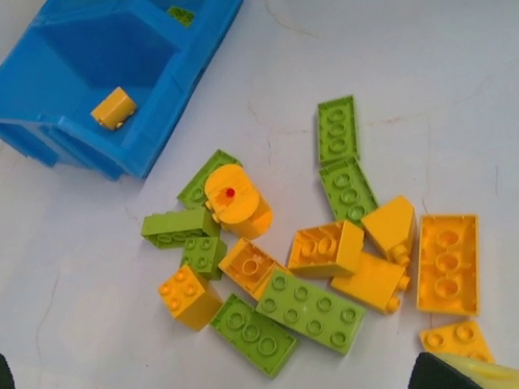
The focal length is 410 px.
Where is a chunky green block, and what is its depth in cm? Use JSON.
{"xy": [266, 343], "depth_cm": 28.9}
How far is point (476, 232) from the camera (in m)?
0.245
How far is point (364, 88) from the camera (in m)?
0.363
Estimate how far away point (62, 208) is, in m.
0.499
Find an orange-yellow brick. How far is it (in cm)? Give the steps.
Position in the image: (192, 300)
Edge pixels: (170, 278), (209, 320)
Size in pixels = √((209 − 170)² + (320 − 278)²) = 57 px
Actual size ≈ 4.5 cm
Depth = focal length × actual size ÷ size in pixels = 410 × 4.5 ÷ 57 = 32.4 cm
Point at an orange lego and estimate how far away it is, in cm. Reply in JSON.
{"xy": [448, 236], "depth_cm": 25.5}
